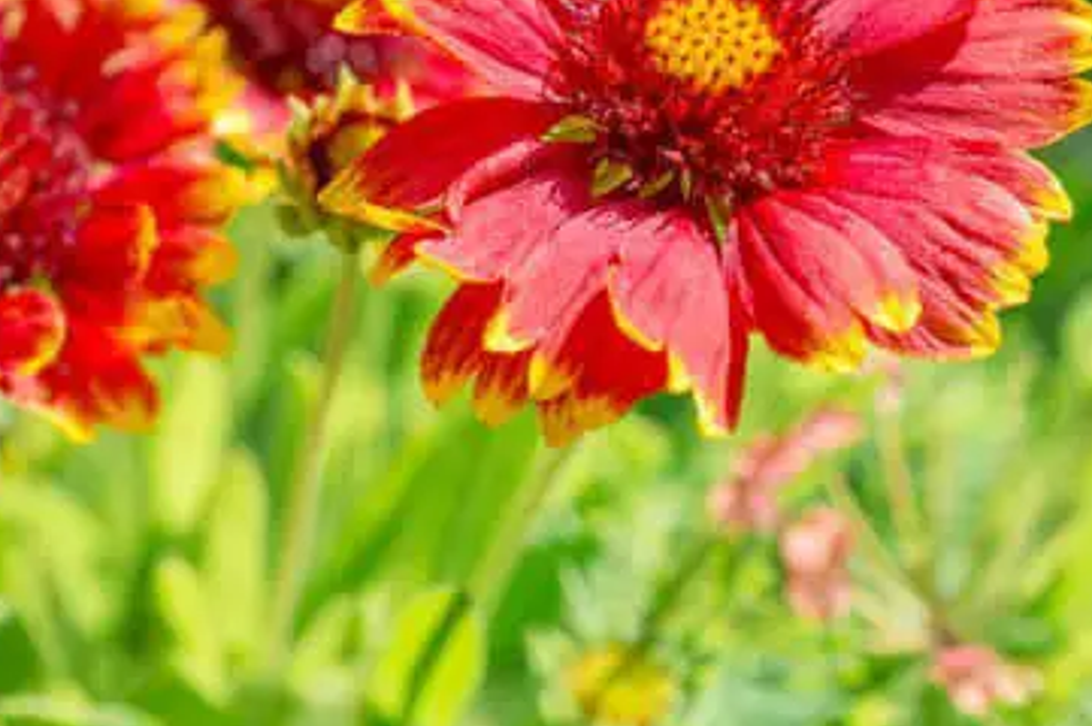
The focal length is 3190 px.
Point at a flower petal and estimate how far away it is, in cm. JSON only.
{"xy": [434, 158], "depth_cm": 29.4}
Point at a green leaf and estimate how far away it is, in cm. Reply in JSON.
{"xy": [240, 552], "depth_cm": 37.2}
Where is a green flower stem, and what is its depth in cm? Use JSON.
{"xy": [313, 467], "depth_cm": 32.7}
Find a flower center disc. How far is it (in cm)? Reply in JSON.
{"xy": [712, 40], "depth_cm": 30.5}
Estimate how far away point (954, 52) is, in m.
0.305
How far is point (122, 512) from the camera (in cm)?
40.9
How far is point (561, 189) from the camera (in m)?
0.299
